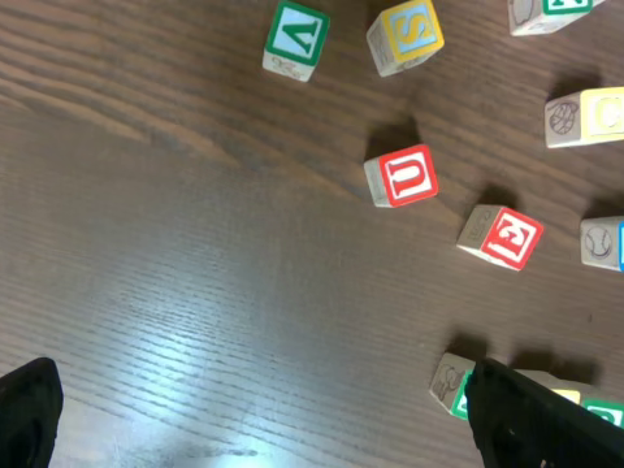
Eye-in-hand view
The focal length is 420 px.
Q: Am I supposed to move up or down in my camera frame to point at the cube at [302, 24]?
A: up
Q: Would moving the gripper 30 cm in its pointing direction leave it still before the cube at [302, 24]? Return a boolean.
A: False
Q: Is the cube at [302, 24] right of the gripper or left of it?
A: right
